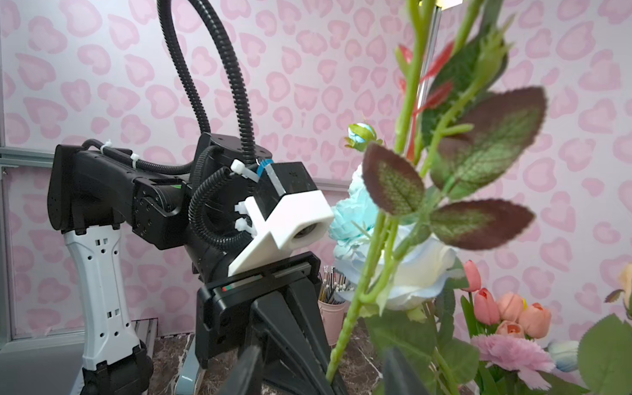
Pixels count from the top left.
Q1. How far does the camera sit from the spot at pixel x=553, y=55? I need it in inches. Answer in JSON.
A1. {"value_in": 24.7}

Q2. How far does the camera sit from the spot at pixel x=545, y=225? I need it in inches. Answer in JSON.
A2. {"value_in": 24.5}

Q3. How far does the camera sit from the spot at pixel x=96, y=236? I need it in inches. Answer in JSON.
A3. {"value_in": 17.2}

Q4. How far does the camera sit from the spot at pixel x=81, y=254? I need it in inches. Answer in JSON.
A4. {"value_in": 16.7}

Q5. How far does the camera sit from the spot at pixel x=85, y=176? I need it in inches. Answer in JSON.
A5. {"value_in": 15.6}

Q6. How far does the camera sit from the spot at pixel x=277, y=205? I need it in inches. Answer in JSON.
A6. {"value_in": 6.3}

